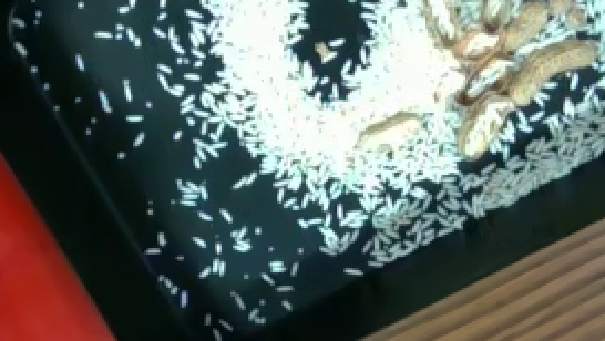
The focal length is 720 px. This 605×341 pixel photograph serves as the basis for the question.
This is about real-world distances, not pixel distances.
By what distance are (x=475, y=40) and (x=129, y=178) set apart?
5.73 inches

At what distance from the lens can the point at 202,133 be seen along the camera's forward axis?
28.8cm

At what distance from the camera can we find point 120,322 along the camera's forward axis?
0.268 metres

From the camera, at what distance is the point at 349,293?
29.1 cm

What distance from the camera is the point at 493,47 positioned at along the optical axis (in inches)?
10.59

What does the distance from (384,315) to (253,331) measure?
0.063 meters

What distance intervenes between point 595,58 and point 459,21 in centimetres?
5.2

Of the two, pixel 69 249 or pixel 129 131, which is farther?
pixel 129 131

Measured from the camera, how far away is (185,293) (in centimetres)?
29.8

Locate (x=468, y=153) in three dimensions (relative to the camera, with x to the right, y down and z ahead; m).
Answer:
(0.063, -0.006, 0.277)

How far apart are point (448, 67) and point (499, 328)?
10.8 cm

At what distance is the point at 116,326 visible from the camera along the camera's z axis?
264 millimetres

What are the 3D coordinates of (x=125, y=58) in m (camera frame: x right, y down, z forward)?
(-0.071, -0.044, 0.286)

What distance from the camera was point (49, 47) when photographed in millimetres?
288

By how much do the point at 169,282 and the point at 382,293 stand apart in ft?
0.291

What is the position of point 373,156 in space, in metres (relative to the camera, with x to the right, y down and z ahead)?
(0.027, -0.005, 0.283)

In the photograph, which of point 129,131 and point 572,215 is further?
point 129,131

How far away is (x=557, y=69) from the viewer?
0.270 metres

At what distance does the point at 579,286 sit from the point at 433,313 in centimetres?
5.8

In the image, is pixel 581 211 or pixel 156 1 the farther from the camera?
pixel 156 1

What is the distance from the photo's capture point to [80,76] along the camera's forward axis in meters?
0.289
